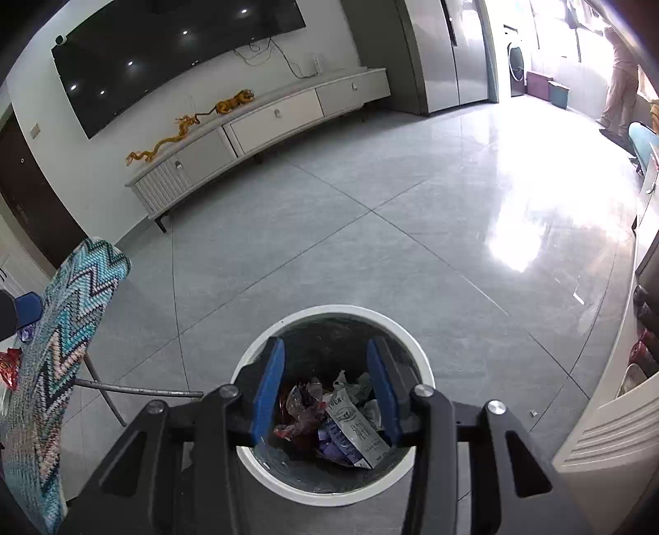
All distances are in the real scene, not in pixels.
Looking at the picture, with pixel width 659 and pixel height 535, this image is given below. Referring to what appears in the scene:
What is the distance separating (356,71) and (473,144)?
3.104ft

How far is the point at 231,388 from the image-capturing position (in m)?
0.079

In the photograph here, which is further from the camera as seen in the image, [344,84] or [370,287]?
[344,84]

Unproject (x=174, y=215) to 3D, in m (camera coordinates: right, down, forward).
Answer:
(-0.993, -0.406, 1.406)

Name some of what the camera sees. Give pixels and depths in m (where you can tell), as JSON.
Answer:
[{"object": "red scrap", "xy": [8, 366]}, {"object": "crumpled clear-and-red plastic wrapper", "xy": [299, 416]}, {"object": "TV console", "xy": [264, 124], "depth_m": 1.243}, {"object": "blue-and-white printed packet", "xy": [356, 432], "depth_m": 0.299}, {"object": "bin", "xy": [295, 470], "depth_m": 0.258}]

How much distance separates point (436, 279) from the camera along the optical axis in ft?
2.016

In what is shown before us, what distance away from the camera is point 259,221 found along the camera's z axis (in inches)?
40.14

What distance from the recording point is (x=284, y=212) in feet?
3.299

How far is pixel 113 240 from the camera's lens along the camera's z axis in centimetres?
134.4

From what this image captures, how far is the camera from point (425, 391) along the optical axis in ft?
0.254

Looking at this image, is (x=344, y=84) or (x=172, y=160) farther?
(x=344, y=84)

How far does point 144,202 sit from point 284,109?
3.204 feet

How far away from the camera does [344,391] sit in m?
0.358

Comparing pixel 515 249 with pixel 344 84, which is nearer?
pixel 515 249

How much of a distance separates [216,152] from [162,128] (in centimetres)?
45.6

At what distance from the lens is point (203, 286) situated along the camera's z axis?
0.854 metres

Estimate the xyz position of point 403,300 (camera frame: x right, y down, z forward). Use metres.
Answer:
(0.190, 0.057, 0.604)

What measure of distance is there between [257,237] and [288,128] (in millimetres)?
840
